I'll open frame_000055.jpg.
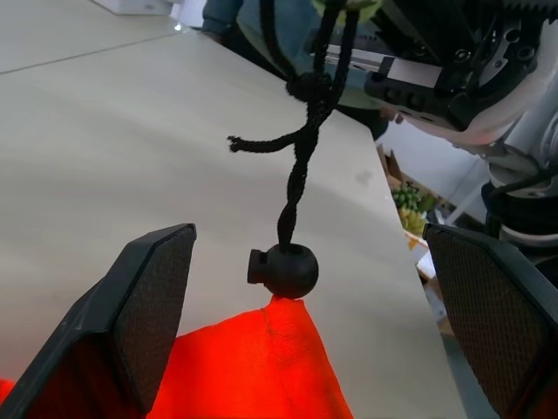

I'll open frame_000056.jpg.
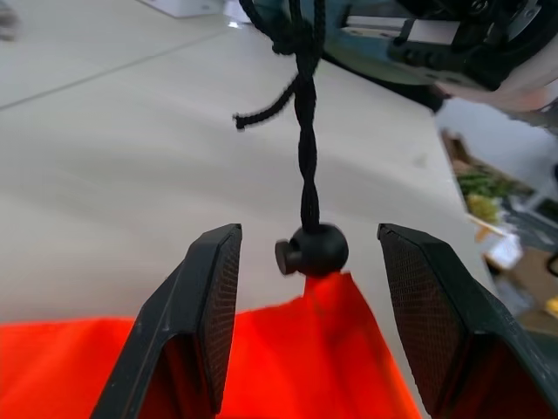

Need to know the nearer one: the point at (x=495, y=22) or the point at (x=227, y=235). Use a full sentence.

Between the point at (x=495, y=22) and the point at (x=227, y=235), the lens is nearest to the point at (x=227, y=235).

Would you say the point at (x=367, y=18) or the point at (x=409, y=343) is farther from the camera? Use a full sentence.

Checking the point at (x=367, y=18) against the point at (x=409, y=343), the farther from the camera turns out to be the point at (x=367, y=18).

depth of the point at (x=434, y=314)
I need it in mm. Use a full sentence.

The point at (x=434, y=314) lies at roughly 68 mm from the camera.

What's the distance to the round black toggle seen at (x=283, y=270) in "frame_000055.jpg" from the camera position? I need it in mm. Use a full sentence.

The depth of the round black toggle seen at (x=283, y=270) in "frame_000055.jpg" is 116 mm.

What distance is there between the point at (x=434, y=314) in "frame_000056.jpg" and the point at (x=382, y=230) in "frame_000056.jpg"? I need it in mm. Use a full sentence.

The real-world distance between the point at (x=434, y=314) in "frame_000056.jpg" and the point at (x=382, y=230) in "frame_000056.jpg" is approximately 44 mm.

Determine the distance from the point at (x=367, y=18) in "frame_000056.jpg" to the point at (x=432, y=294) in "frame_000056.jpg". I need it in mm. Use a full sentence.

Measured point to point, the point at (x=367, y=18) in "frame_000056.jpg" and the point at (x=432, y=294) in "frame_000056.jpg" are 131 mm apart.

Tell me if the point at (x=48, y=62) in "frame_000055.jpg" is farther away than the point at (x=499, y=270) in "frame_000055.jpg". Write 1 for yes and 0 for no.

1

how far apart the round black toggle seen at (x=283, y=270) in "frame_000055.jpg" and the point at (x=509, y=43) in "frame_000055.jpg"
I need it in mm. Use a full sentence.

The round black toggle seen at (x=283, y=270) in "frame_000055.jpg" and the point at (x=509, y=43) in "frame_000055.jpg" sit about 122 mm from each other.

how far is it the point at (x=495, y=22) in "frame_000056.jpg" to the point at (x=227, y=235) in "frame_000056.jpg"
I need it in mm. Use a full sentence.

The point at (x=227, y=235) in "frame_000056.jpg" lies at a distance from the point at (x=495, y=22) in "frame_000056.jpg" of about 128 mm.

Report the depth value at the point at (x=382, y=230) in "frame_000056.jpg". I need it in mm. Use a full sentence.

Relative to the camera, the point at (x=382, y=230) in "frame_000056.jpg" sits at a depth of 109 mm.

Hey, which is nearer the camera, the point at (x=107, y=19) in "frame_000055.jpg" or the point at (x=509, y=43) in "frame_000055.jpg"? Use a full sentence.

From the camera's viewpoint, the closer of the point at (x=107, y=19) in "frame_000055.jpg" and the point at (x=509, y=43) in "frame_000055.jpg" is the point at (x=509, y=43) in "frame_000055.jpg".

